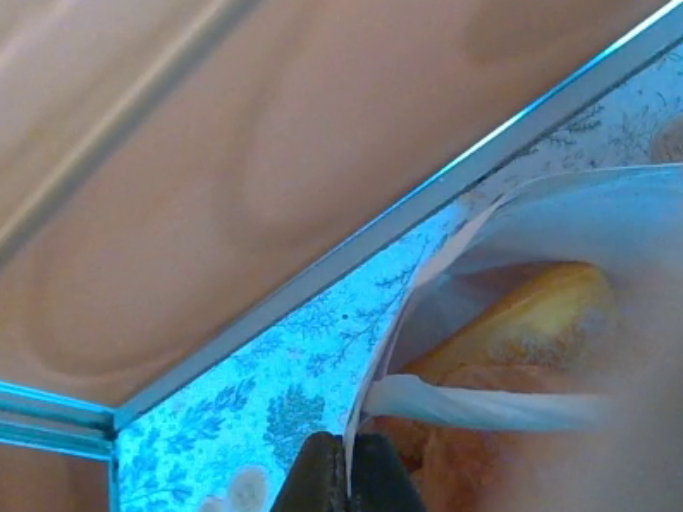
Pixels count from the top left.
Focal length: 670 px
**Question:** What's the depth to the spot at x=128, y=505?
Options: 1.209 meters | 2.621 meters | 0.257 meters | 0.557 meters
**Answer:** 0.557 meters

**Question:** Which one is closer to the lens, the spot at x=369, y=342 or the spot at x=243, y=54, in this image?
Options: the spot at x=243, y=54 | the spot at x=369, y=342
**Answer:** the spot at x=243, y=54

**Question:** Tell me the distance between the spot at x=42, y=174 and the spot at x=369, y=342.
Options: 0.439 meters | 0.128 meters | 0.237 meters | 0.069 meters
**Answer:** 0.237 meters

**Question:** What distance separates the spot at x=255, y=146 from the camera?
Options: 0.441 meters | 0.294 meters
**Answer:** 0.441 meters

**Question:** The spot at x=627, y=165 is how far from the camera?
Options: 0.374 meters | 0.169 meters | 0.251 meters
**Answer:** 0.374 meters

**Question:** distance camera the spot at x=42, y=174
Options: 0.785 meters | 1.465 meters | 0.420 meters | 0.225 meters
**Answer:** 0.420 meters

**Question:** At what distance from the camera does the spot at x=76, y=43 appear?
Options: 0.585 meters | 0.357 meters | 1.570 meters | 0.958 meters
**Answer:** 0.357 meters

